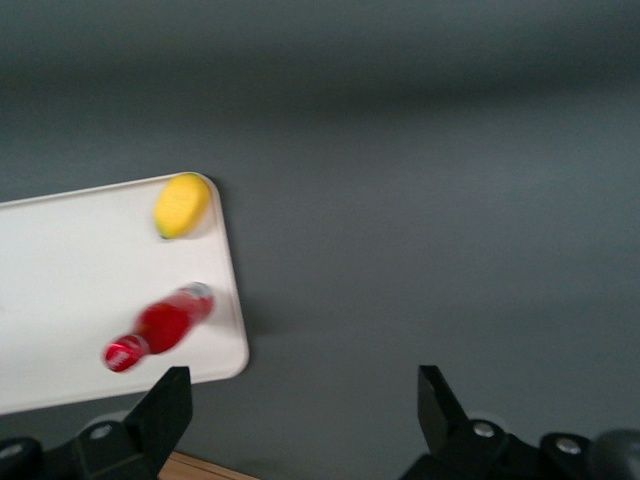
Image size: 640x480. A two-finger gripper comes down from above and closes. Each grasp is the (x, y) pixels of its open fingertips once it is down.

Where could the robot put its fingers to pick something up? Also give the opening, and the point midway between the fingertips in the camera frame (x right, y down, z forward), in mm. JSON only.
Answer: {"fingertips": [[159, 187], [209, 226]], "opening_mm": 75, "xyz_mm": [-168, -40, 463]}

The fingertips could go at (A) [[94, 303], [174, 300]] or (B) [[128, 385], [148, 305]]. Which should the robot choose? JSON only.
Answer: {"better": "B", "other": "misses"}

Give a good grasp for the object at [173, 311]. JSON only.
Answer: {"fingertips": [[135, 382], [140, 308]]}

